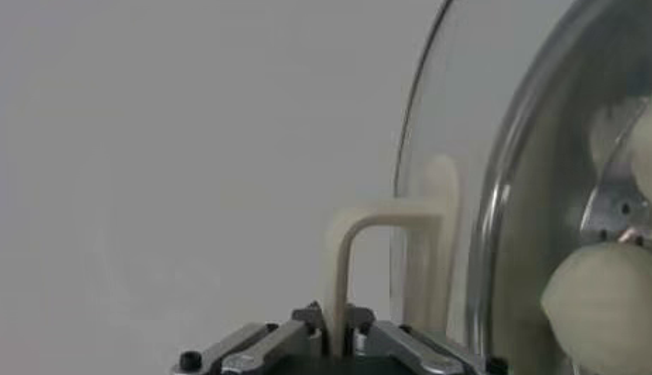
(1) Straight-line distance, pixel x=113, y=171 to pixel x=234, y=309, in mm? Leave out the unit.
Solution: 199
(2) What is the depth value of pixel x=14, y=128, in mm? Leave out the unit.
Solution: 470
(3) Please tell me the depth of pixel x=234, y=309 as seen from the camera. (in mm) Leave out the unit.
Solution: 517
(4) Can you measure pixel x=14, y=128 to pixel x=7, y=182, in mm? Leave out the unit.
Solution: 58
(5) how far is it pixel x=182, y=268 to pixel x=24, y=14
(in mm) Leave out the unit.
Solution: 301
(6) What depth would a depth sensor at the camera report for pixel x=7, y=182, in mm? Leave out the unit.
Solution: 479
